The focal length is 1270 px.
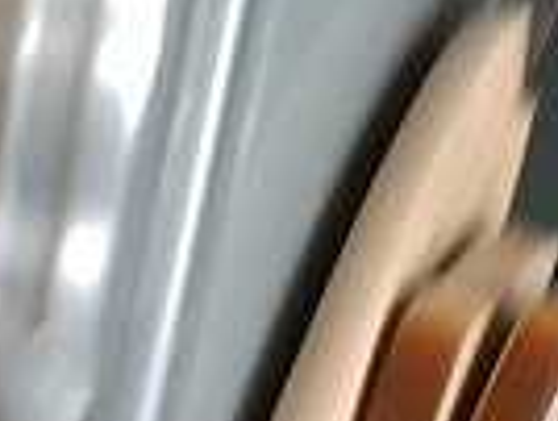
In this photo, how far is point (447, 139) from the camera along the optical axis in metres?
0.24

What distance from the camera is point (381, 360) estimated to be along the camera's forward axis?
0.782ft

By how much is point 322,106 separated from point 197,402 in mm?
55

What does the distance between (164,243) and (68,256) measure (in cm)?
5.3

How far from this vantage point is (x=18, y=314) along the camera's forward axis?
0.14m

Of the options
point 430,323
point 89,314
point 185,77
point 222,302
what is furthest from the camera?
point 430,323

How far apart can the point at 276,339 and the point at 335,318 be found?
1.3 centimetres

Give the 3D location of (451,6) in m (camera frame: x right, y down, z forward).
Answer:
(0.039, -0.046, 0.288)

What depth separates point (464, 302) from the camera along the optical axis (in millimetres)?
241

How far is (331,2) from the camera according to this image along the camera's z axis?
0.21m

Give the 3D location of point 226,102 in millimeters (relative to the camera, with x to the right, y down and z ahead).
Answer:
(-8, -16, 188)

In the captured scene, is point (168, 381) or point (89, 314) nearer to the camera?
point (89, 314)

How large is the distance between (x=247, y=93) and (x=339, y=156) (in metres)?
0.05

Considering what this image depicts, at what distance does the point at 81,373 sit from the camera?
145mm

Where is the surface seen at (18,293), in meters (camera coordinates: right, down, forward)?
(-0.029, 0.009, 0.140)

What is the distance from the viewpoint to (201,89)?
0.18m

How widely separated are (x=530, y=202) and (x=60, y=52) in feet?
1.29

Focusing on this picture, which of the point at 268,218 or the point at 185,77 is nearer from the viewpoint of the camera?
the point at 185,77

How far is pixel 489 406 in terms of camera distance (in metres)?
0.24

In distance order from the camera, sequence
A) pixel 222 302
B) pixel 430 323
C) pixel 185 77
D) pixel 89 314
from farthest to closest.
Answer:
pixel 430 323 > pixel 222 302 > pixel 185 77 > pixel 89 314

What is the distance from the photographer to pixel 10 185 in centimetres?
13.6

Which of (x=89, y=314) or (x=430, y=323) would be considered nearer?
(x=89, y=314)
